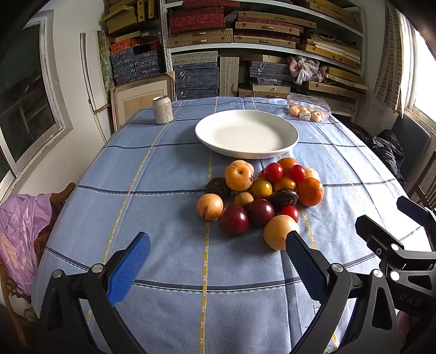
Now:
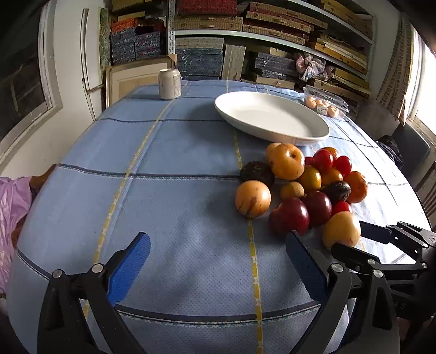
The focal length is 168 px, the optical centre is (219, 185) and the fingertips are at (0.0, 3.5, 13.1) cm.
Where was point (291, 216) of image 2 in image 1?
[230, 220]
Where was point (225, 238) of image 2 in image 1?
[189, 234]
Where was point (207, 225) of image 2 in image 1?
[178, 225]
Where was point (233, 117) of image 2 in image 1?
[206, 142]
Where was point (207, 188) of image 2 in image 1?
[182, 200]
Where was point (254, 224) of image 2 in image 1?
[210, 225]
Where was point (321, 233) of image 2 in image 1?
[263, 233]
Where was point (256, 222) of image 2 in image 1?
[212, 223]
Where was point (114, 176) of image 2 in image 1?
[120, 194]
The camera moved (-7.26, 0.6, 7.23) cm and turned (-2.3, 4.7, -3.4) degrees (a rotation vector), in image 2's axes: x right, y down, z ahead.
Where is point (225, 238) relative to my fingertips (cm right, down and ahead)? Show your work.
In image 1: (189, 234)
Lens distortion: small
With the camera's turn undone = (189, 234) rotated by (2.3, -4.7, 3.4) degrees = (172, 225)
Shift in x = 172 − 225 = -53 px
Pixels from centre = 172 − 219 = -47 px
Depth = (focal length × move right − pixels from centre × move ahead) ÷ shift = (168 × (-7.26) − (-47) × 7.23) ÷ (-53) = (-1219.68 − (-339.81)) ÷ (-53) = -879.87 ÷ (-53) = 16.6 cm
Right of the camera ≈ 0.7 cm
Down from the camera ≈ 5.5 cm
From the fingertips = (right, down, depth) − fingertips = (0.7, 5.5, 16.6) − (0.0, 3.5, 13.1) = (0.7, 2.0, 3.5) cm
Between the fingers? no
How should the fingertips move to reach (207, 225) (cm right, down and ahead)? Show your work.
In image 1: (178, 225)
Lens distortion: small
With the camera's turn undone = (178, 225) rotated by (2.3, -4.7, 3.4) degrees = (161, 216)
Shift in x = 161 − 207 = -46 px
Pixels from centre = 161 − 219 = -58 px
Depth = (focal length × move right − pixels from centre × move ahead) ÷ shift = (168 × (-7.26) − (-58) × 7.23) ÷ (-46) = (-1219.68 − (-419.34)) ÷ (-46) = -800.34 ÷ (-46) = 17.4 cm
Right of the camera ≈ -1.2 cm
Down from the camera ≈ 4.3 cm
From the fingertips = (right, down, depth) − fingertips = (-1.2, 4.3, 17.4) − (0.0, 3.5, 13.1) = (-1.2, 0.8, 4.3) cm
Between the fingers? no
